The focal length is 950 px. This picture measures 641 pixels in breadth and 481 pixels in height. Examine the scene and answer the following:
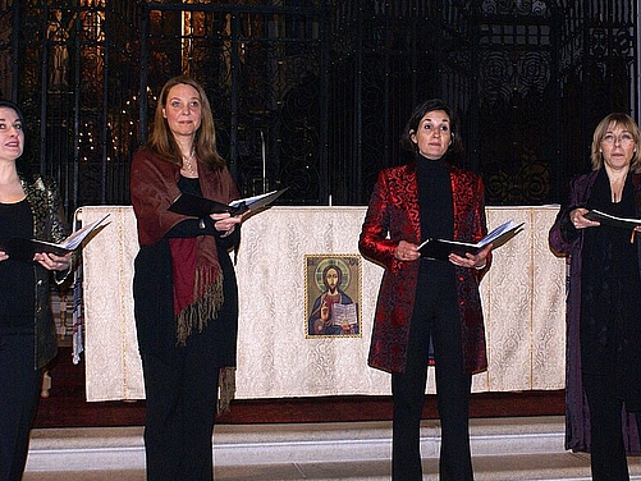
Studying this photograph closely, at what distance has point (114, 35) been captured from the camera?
9715 millimetres

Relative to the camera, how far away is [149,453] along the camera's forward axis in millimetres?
3936

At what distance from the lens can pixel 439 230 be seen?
162 inches

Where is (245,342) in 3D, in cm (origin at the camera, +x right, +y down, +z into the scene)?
(-44, 60, 557)

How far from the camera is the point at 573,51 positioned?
10326mm

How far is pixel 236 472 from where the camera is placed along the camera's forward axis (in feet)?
15.6

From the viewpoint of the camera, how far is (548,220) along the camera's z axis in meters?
5.92

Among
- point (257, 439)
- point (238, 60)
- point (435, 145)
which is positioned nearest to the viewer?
point (435, 145)

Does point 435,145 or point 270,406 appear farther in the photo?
point 270,406

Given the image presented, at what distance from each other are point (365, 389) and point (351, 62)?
452 centimetres

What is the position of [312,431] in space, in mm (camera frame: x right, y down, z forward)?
(-41, 1008, 5025)

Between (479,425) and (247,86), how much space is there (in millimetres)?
5820

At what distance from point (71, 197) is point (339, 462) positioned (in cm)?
744

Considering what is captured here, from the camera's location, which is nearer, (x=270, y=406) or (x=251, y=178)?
(x=270, y=406)

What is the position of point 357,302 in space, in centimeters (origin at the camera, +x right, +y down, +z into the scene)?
(22, 37, 568)

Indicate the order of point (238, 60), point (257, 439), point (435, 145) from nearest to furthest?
point (435, 145), point (257, 439), point (238, 60)

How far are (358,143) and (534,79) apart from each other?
2.47 meters

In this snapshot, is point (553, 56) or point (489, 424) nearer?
point (489, 424)

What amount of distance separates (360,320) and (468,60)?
5.02 metres

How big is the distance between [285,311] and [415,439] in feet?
5.76

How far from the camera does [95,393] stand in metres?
5.49

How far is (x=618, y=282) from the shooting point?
13.1ft

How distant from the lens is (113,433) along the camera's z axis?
4.88 metres
